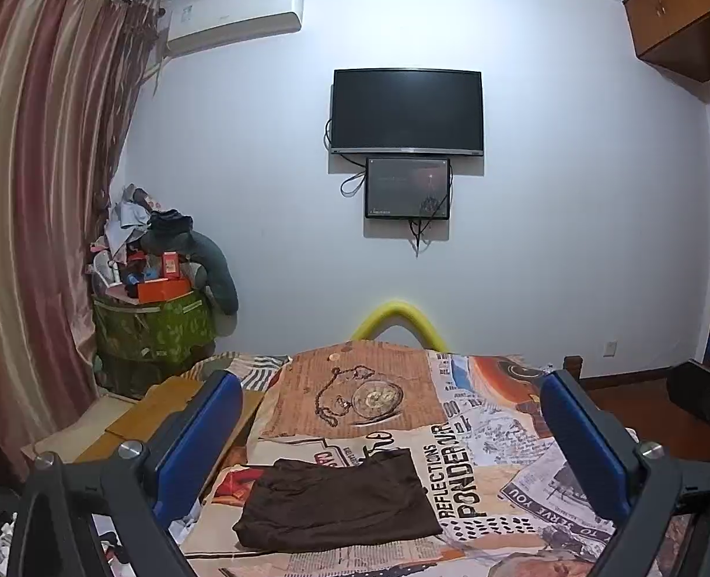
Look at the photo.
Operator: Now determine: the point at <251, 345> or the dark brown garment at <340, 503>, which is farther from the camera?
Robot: the point at <251, 345>
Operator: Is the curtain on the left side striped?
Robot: Yes, it is striped
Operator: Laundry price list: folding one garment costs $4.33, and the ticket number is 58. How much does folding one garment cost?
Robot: $4.33
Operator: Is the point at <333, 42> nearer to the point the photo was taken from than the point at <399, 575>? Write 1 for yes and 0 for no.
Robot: 0
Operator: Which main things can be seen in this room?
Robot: There are two wall-mounted screens, an air conditioner, a curtain, a bed with a printed cover, a folded dark cloth, a yellow arch, a heaped green bin and a wooden cabinet.
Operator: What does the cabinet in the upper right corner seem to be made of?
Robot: Brown wood
